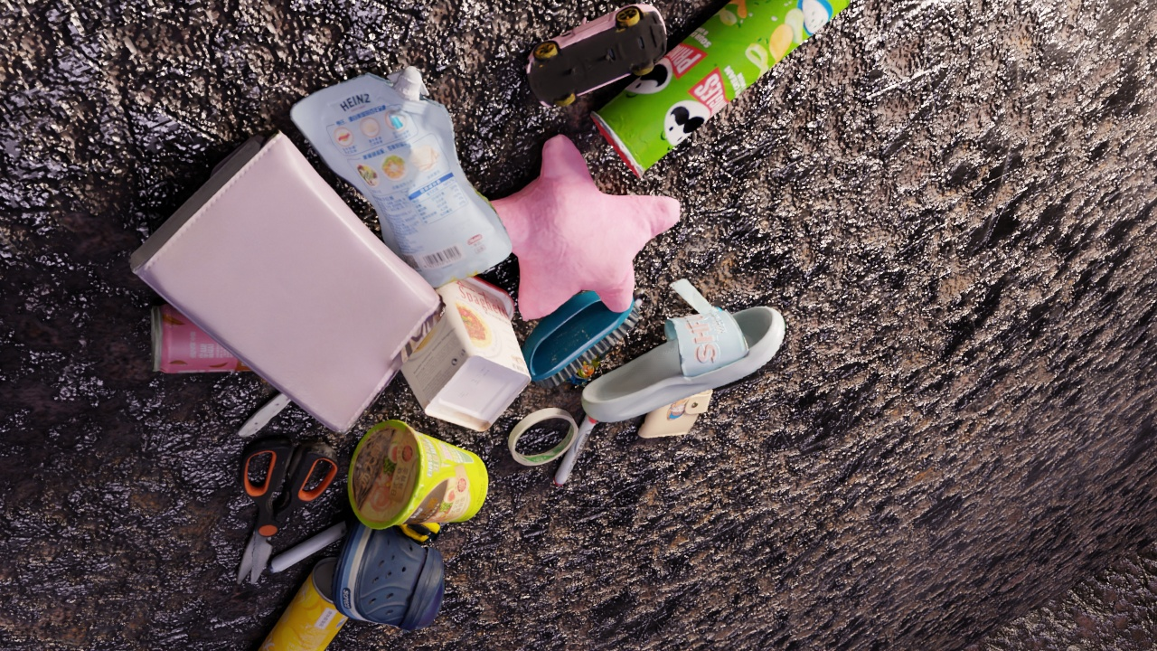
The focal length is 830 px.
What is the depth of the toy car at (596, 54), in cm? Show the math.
Edge pixels: (528, 83), (665, 26)
True size parallel to the image plane ≈ 12.3 cm
Size in the image = √((665 - 528)² + (83 - 26)²) = 148 px
Distance from the camera = focal length · true size / size in the image = 830 · 12.3 / 148 = 69.0 cm
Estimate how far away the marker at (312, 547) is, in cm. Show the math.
Edge pixels: (268, 569), (347, 526)
True size parallel to the image plane ≈ 10.3 cm
Size in the image = √((347 - 268)² + (569 - 526)²) = 90 px
Distance from the camera = focal length · true size / size in the image = 830 · 10.3 / 90 = 95.0 cm
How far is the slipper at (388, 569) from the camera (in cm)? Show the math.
Edge pixels: (333, 575), (443, 575)
True size parallel to the image plane ≈ 12.8 cm
Size in the image = 443 - 333 = 110 px
Distance from the camera = focal length · true size / size in the image = 830 · 12.8 / 110 = 96.6 cm
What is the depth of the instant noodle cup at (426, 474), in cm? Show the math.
Edge pixels: (347, 475), (487, 475)
True size parallel to the image plane ≈ 15.2 cm
Size in the image = 487 - 347 = 140 px
Distance from the camera = focal length · true size / size in the image = 830 · 15.2 / 140 = 90.1 cm
